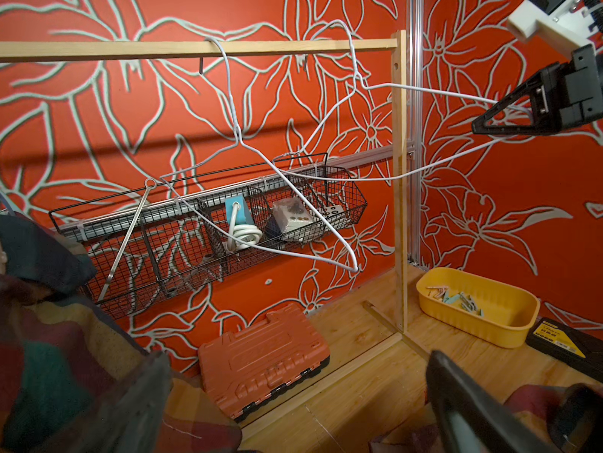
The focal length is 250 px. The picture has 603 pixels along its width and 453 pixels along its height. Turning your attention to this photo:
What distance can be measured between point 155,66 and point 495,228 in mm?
925

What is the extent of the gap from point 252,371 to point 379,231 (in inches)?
22.76

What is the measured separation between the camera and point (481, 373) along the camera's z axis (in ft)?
1.75

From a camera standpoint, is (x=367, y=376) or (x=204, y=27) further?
(x=367, y=376)

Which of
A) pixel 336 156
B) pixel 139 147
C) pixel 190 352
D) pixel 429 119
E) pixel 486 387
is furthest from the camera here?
pixel 429 119

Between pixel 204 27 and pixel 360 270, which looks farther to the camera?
pixel 360 270

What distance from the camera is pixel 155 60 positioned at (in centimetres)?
45.4

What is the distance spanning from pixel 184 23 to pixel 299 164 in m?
0.35

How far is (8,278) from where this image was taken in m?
0.16

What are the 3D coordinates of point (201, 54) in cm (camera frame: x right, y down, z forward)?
(-11.4, -18.3, 28.1)

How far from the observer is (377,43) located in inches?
15.26

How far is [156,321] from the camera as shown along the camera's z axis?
569mm

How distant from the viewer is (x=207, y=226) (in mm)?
557

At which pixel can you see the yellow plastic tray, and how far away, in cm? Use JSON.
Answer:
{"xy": [481, 327], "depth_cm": 59.1}

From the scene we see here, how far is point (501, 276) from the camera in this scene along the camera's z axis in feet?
2.52

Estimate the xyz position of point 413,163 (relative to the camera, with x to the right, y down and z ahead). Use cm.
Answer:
(38.3, -20.4, 87.0)

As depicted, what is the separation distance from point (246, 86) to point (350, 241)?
51.6 centimetres

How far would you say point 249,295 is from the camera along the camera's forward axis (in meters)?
0.68
